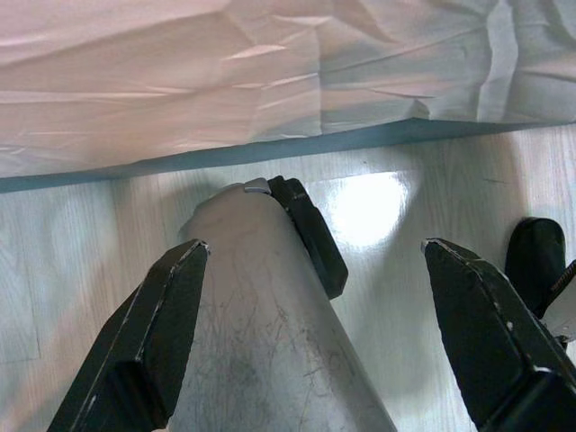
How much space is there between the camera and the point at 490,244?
21.38 inches

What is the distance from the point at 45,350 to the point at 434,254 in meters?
0.647

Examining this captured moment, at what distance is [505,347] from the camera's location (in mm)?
72

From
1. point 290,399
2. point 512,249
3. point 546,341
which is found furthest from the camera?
point 512,249

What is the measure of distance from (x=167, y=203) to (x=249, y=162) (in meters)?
0.138

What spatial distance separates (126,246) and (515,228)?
0.580 m

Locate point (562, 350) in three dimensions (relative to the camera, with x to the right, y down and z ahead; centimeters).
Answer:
(5.1, 2.6, 6.9)

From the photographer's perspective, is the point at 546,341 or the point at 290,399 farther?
the point at 290,399

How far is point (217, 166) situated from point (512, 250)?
0.444 metres

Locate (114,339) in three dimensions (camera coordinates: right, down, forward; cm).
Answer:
(-3.4, 2.4, 7.1)

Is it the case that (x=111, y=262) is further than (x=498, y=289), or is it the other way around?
(x=111, y=262)

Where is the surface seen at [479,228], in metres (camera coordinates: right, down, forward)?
(0.279, 0.020, 0.541)

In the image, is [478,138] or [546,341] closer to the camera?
[546,341]

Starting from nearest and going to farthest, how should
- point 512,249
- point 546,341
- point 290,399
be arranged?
point 546,341 < point 290,399 < point 512,249

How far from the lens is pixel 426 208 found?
0.540m

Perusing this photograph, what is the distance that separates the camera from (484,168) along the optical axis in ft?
1.753

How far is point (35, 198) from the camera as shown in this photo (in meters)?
0.543

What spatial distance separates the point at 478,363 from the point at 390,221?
473mm

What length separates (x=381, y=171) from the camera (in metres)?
0.536

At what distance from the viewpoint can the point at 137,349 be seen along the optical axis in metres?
0.069

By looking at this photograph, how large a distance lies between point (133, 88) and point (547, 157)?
0.575 metres

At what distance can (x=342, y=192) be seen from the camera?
538mm

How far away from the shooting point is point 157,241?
0.548 metres
